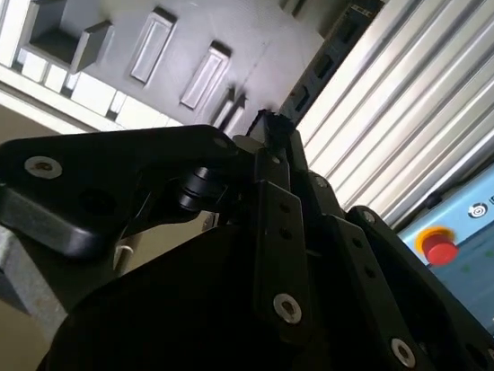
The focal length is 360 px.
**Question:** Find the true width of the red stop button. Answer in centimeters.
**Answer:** 2.7 cm

